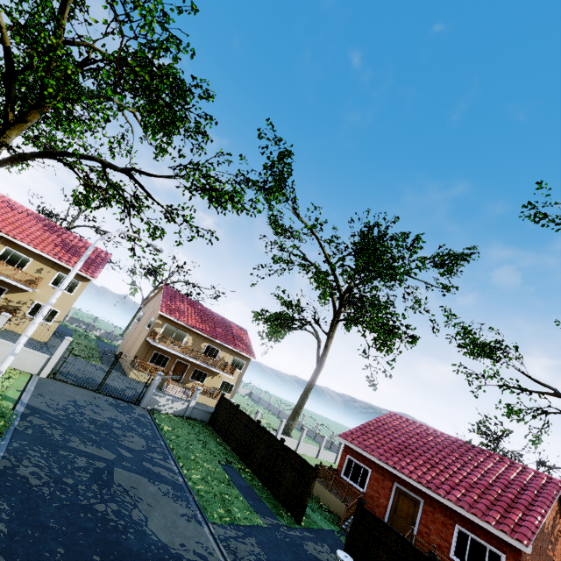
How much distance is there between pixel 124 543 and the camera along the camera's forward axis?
774 centimetres

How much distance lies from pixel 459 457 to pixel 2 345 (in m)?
28.0

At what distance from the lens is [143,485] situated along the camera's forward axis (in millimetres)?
10844

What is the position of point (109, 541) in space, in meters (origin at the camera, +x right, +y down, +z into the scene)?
(-4.64, 7.07, 7.60)

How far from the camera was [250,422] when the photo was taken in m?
19.2

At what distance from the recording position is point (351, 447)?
19109 millimetres

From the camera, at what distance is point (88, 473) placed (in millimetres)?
9953

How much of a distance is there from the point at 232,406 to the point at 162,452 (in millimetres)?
7608

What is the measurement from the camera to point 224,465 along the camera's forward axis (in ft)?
53.9

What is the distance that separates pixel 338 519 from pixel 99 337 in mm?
39797

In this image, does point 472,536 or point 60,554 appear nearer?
point 60,554

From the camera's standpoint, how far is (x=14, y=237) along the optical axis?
2319cm

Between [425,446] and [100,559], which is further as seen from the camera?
[425,446]

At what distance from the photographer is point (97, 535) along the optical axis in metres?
7.62

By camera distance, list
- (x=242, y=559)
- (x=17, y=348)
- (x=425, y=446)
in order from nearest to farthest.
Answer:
(x=242, y=559) → (x=17, y=348) → (x=425, y=446)

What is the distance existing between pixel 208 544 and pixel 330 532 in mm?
7554

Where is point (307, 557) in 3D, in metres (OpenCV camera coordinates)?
(1.05, 10.85, 10.97)

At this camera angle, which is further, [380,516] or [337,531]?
[380,516]

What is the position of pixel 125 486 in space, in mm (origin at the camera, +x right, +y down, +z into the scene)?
(-5641, 7526, 10227)

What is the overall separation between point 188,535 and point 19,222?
1150 inches

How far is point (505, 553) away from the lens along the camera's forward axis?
12.4 metres

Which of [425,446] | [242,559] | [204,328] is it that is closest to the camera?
[242,559]

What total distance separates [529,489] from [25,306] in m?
37.1
